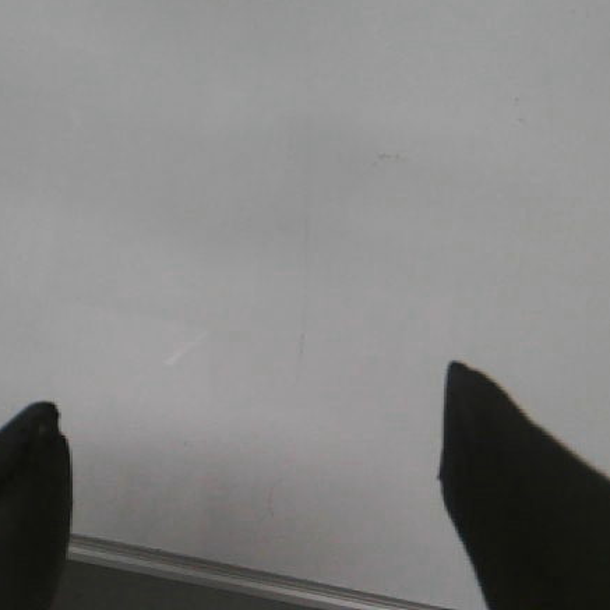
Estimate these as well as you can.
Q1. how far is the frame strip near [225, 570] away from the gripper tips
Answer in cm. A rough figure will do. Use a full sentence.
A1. The Euclidean distance from the gripper fingertips to the frame strip near [225, 570] is 30 cm.

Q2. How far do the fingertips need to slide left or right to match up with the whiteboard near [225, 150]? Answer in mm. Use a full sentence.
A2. The side offset from the fingertips to the whiteboard near [225, 150] works out to 14 mm to the left.

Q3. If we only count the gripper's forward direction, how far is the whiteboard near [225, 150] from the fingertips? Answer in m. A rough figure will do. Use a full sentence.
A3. The gripper's remaining advance to be level with the whiteboard near [225, 150] is 0.19 m.

